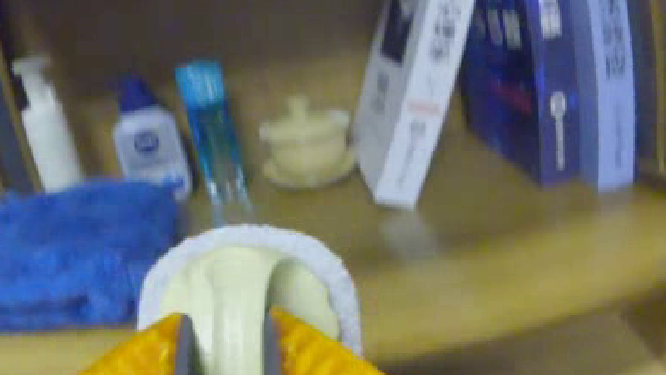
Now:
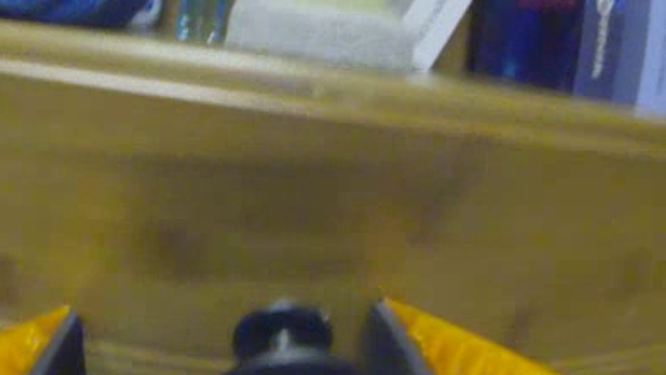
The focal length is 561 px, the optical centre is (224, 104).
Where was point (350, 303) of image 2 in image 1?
out of view
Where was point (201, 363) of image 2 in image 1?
out of view
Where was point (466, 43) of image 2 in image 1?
[462, 108]
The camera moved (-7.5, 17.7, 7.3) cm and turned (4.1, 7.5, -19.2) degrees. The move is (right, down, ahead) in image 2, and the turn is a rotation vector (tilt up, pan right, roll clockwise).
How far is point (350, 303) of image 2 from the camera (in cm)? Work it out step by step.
Same point in image 1: out of view, so can't triangulate
Depth ≈ 15.0 cm
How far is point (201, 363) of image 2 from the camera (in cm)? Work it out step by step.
Same point in image 1: out of view, so can't triangulate
Depth ≈ 15.0 cm
